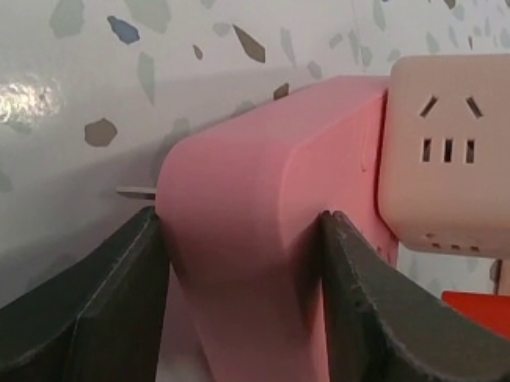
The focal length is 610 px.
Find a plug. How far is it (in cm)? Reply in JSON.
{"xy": [488, 143], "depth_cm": 17.9}
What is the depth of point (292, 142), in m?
0.130
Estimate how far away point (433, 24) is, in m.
0.333
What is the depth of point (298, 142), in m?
0.131
